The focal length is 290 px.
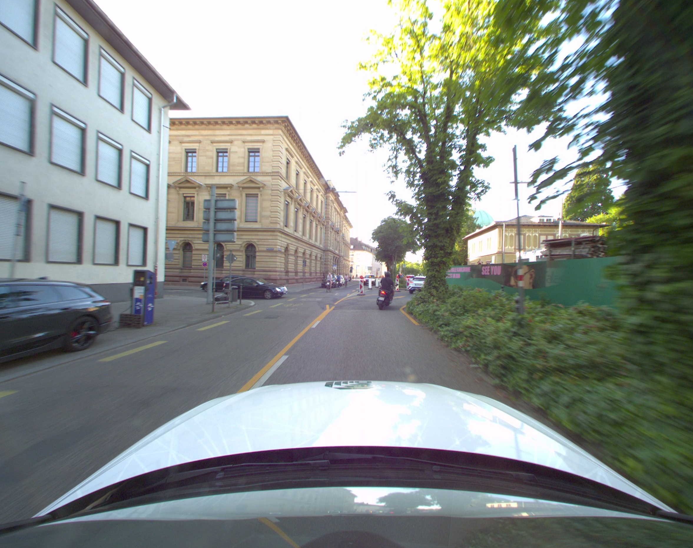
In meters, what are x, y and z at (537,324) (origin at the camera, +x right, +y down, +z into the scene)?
(3.66, 0.97, 5.54)

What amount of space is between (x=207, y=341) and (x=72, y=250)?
862 cm

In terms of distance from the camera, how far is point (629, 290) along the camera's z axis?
2532 mm

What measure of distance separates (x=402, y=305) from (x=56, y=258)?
1409 centimetres

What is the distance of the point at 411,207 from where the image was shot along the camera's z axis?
12.6 m

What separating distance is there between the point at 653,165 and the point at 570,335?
2718 millimetres

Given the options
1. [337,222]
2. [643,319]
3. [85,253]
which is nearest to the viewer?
[643,319]

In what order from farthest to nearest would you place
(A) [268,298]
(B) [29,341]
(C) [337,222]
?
(C) [337,222]
(A) [268,298]
(B) [29,341]

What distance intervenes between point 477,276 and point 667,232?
11.3m

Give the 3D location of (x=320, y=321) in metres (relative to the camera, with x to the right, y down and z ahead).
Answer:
(-0.87, 1.55, 9.51)

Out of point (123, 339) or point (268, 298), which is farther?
point (268, 298)

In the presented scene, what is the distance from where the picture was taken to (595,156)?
2689 millimetres

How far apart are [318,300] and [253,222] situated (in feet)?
49.8

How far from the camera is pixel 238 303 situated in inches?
593

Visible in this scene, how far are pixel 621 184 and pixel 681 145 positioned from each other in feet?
1.34

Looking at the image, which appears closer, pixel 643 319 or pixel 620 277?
pixel 643 319

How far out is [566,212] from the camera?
364 cm

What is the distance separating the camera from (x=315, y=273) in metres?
43.9

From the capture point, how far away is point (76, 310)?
19.3 ft

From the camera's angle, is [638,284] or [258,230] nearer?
[638,284]

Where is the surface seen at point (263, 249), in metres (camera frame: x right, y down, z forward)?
(-8.16, -2.39, 27.67)

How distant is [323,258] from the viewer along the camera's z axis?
49.3 metres

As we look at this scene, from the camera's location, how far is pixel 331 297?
1953cm
